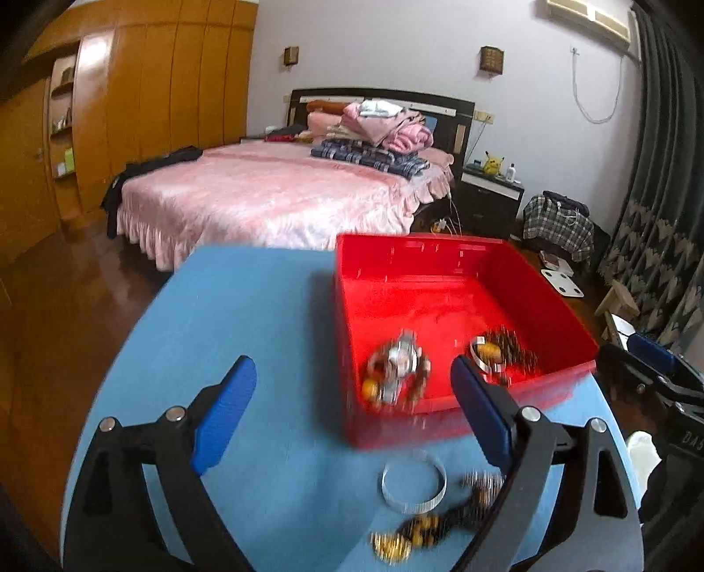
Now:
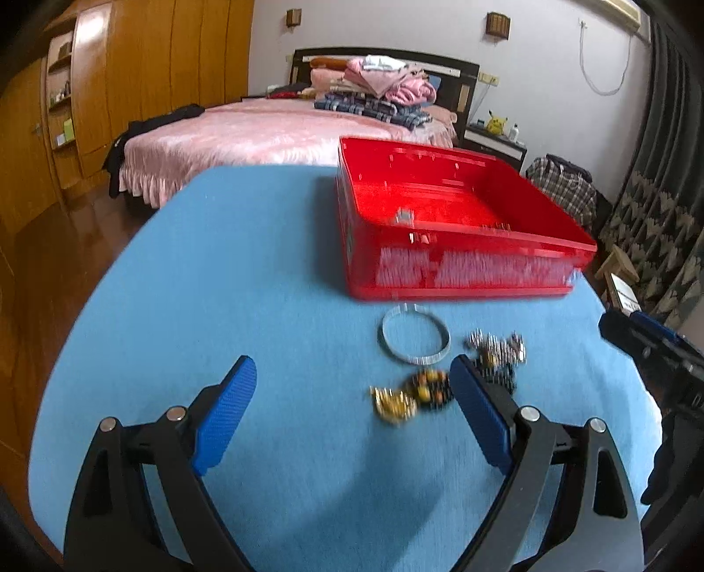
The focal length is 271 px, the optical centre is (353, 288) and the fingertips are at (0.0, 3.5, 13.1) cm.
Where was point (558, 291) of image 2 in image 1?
[558, 401]
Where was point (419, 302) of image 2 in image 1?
[418, 445]
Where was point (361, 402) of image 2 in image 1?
[361, 549]
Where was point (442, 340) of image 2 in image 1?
[438, 485]
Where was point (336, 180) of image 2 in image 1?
[332, 280]
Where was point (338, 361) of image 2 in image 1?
[339, 512]
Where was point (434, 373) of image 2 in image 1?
[428, 521]
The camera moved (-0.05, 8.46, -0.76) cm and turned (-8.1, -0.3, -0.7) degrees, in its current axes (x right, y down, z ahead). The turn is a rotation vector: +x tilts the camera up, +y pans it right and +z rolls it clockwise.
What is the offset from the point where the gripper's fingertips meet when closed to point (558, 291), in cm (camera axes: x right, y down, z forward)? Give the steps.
Match in image 1: (558, 401)
Lens distortion: too large to triangulate
Depth by eye ≈ 21.4 cm
Right of the camera ≈ 20.5 cm
Down from the camera ≈ 0.3 cm
From the fingertips = (right, down, depth) − fingertips = (20.5, 0.3, 21.4) − (0.0, 3.5, 13.1) = (20.5, -3.2, 8.3) cm
If I closed now, would that point be between the fingertips? no
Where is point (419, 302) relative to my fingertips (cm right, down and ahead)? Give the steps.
Match in image 1: (418, 445)
Lens distortion: too large to triangulate
Depth by eye ≈ 20.2 cm
Right of the camera = (x − centre x) × depth ÷ focal length = (419 − 353) × 20.2 ÷ 271 = 4.9 cm
Down from the camera = (y − centre y) × depth ÷ focal length = (302 − 288) × 20.2 ÷ 271 = 1.0 cm
From the fingertips = (right, down, depth) − fingertips = (4.9, 1.0, 20.2) − (0.0, 3.5, 13.1) = (4.9, -2.5, 7.1) cm
If I closed now, would that point be between the fingertips? no
